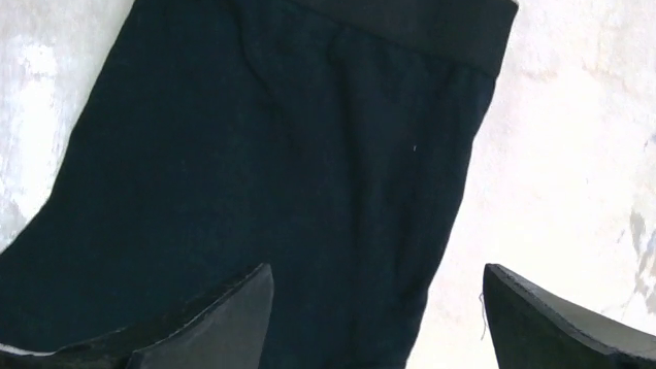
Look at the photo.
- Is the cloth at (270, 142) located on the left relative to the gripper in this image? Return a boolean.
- true
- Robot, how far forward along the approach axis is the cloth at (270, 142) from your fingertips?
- About 7.9 cm, forward only.
